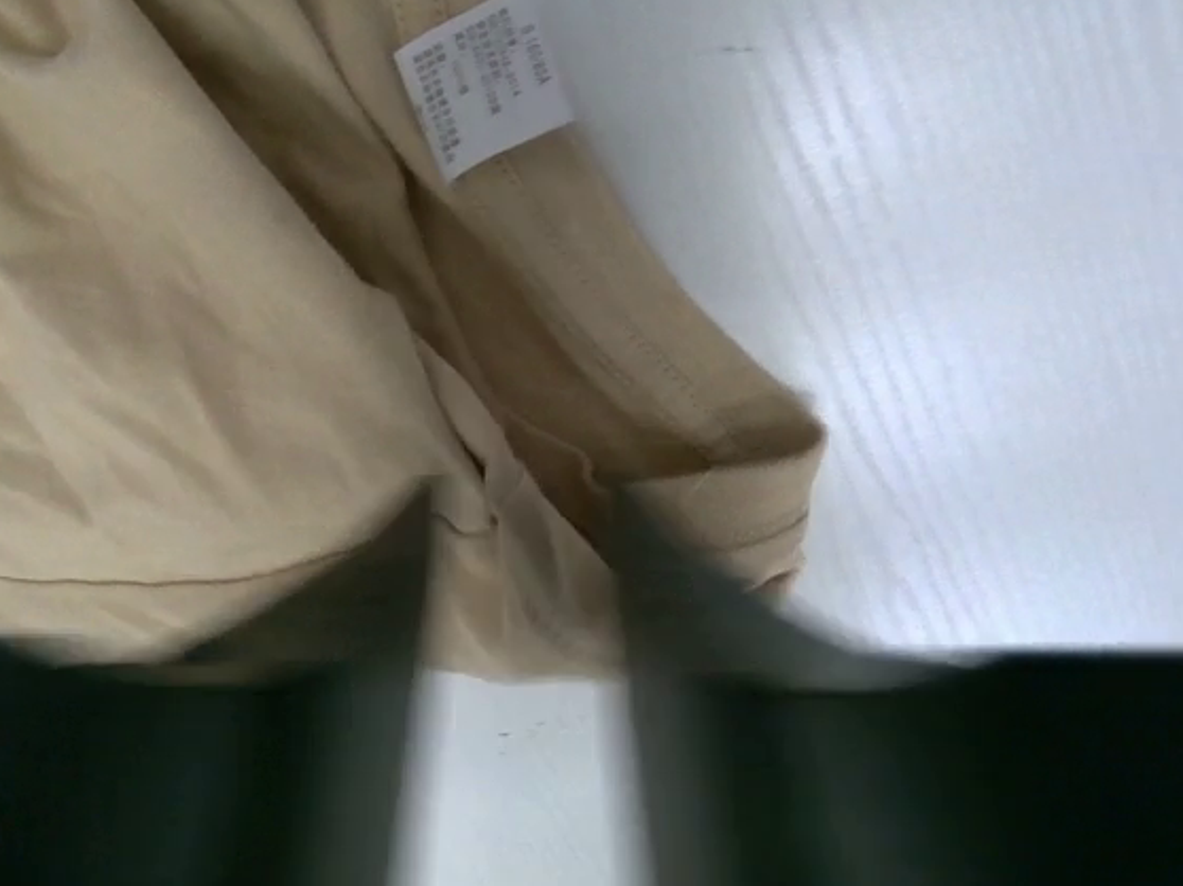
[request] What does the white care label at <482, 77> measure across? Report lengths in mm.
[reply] 32 millimeters
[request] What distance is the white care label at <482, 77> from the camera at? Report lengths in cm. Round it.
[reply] 18 centimeters
